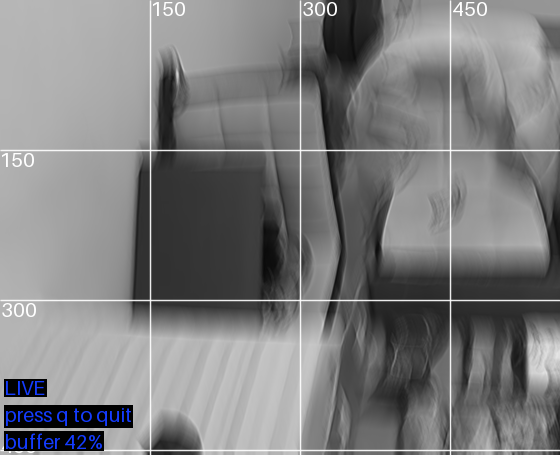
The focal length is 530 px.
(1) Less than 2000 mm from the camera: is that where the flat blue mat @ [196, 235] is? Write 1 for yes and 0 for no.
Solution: 1
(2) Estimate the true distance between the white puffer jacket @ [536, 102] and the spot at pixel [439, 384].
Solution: About 950 mm apart.
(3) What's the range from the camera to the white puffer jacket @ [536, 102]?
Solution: Around 1249 mm.
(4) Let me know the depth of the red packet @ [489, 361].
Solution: About 581 mm from the camera.
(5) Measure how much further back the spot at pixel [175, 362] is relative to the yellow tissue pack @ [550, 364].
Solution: The spot at pixel [175, 362] is farther by 212 mm.
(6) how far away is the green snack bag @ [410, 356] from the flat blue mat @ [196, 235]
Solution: Around 689 mm, point to point.
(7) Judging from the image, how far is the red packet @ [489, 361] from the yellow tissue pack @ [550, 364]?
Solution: 74 mm or so.
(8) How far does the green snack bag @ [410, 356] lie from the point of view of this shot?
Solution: Somewhere near 598 mm.
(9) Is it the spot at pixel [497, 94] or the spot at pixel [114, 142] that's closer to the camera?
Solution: The spot at pixel [114, 142] is closer.
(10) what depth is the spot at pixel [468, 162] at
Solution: Its depth is about 1430 mm.
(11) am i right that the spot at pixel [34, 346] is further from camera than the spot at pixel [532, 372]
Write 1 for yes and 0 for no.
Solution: 1
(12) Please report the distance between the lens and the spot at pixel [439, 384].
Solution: Maybe 614 mm.
